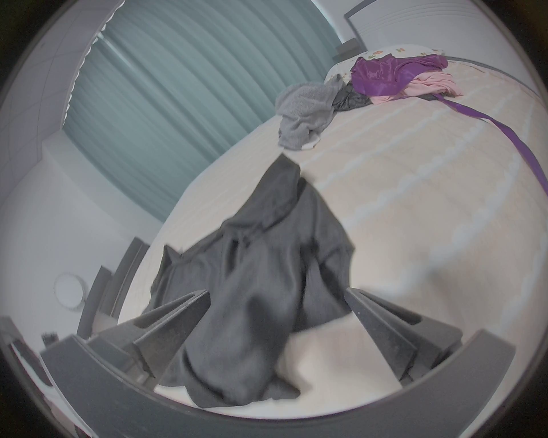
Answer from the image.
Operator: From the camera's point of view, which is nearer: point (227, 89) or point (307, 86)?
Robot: Point (307, 86).
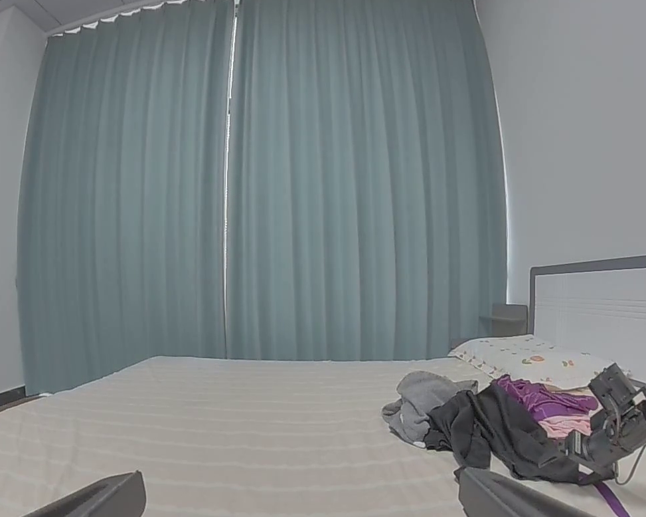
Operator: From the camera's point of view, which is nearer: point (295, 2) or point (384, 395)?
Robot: Point (384, 395).
